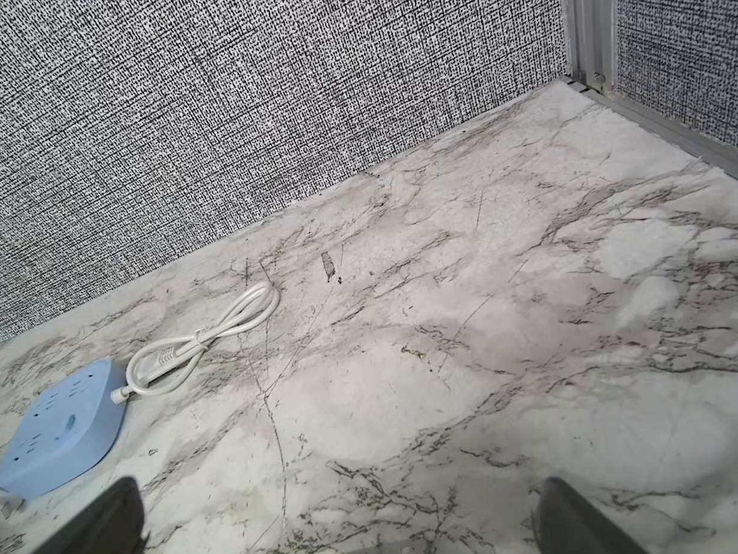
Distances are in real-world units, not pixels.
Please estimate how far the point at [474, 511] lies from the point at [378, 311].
About 153 millimeters

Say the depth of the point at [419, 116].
About 471 millimeters

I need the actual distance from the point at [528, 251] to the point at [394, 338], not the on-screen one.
About 117 millimeters

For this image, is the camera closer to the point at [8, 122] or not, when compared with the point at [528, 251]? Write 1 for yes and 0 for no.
0

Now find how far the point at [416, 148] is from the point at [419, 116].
About 34 millimeters

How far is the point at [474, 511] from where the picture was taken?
About 199 millimeters

